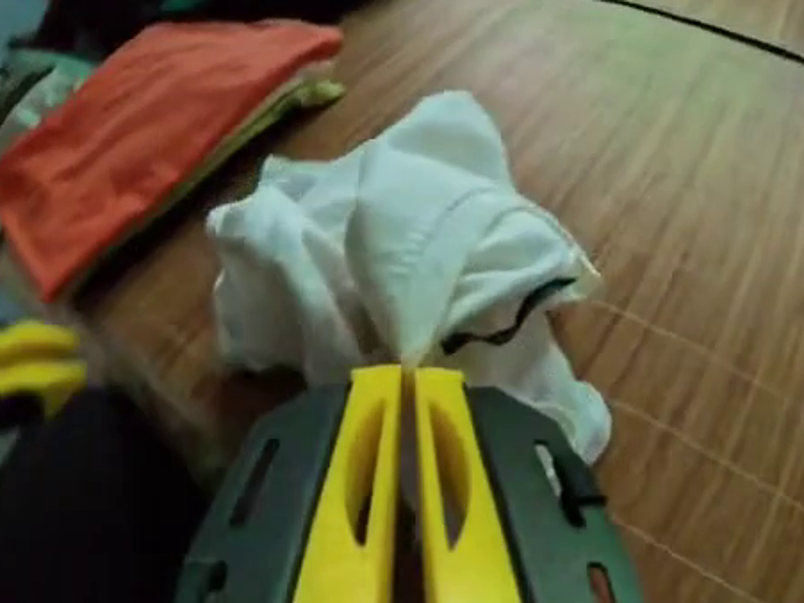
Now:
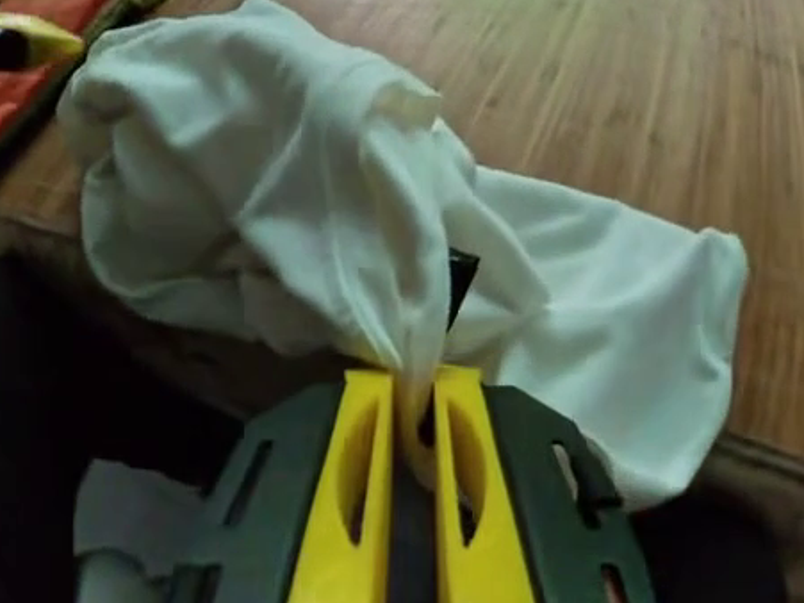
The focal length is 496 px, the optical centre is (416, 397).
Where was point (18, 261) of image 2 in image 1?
[127, 409]
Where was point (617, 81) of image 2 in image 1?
out of view
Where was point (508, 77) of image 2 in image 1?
[752, 420]
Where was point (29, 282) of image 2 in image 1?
[140, 444]
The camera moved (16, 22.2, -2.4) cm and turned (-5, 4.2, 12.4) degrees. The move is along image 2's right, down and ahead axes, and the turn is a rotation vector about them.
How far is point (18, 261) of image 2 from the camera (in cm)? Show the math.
In image 1: (127, 409)
Lens distortion: too large to triangulate
Depth by eye ≈ 51.5 cm
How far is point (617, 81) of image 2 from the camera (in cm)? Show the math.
In image 1: out of view, so can't triangulate
Depth by eye ≈ 37.8 cm
